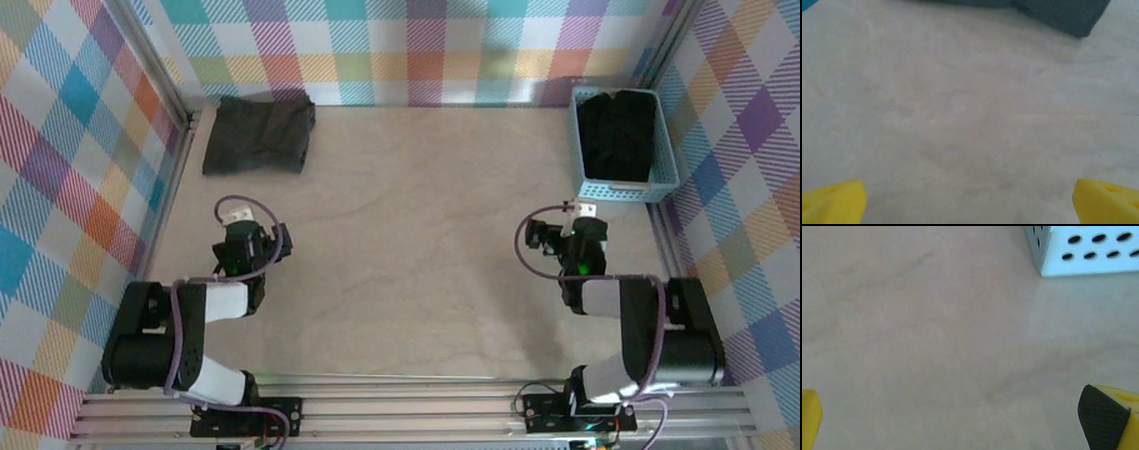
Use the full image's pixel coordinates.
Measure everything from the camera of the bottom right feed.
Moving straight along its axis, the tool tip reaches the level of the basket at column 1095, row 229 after 0.088 meters.
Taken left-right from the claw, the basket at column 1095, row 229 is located 0.086 meters right.
